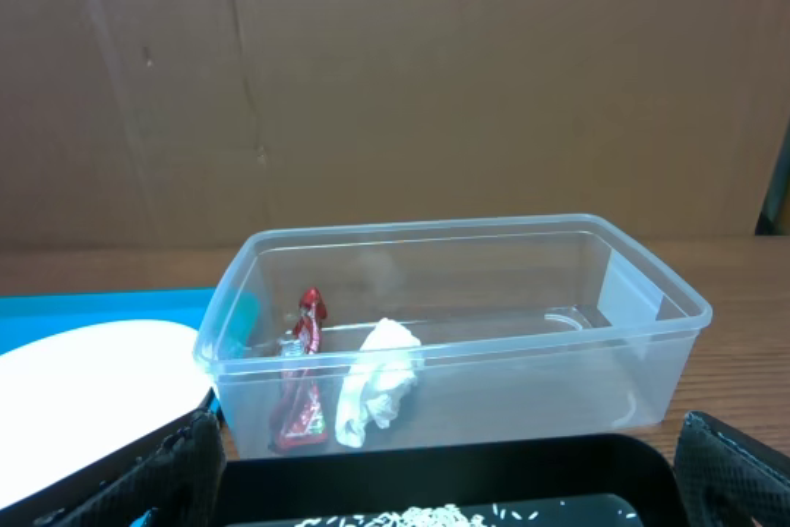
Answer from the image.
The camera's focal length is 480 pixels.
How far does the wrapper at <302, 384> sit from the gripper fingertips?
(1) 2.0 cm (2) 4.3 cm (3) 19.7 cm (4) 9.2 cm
(3)
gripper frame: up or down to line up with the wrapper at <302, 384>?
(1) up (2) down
(2)
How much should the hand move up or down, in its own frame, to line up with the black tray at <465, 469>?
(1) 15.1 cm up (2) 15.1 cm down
(2)
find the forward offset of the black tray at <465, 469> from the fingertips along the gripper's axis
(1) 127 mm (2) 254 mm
(1)
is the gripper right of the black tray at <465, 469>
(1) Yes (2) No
(2)
